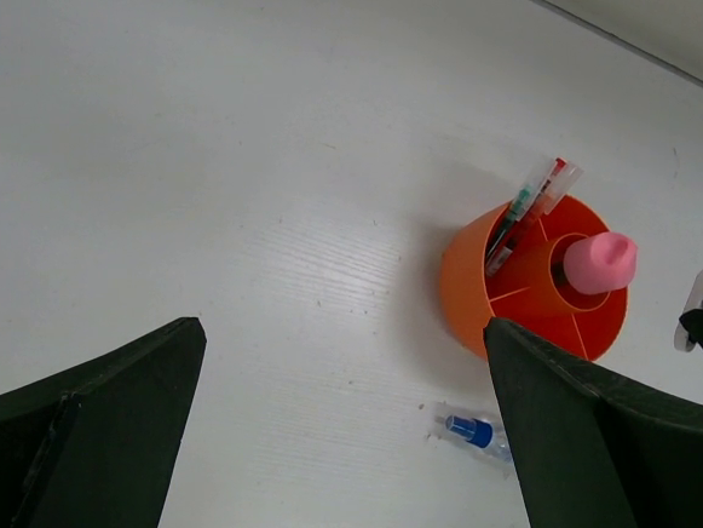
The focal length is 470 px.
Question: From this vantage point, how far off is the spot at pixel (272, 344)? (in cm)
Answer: Approximately 39.3 cm

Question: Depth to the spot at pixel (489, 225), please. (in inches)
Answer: Approximately 14.6 in

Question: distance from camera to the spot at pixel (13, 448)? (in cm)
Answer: Approximately 7.1 cm

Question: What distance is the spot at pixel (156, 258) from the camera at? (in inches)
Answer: Approximately 14.9 in

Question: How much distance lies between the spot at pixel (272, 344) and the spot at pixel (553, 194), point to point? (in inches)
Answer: Approximately 10.1 in

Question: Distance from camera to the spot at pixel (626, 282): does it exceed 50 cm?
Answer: No

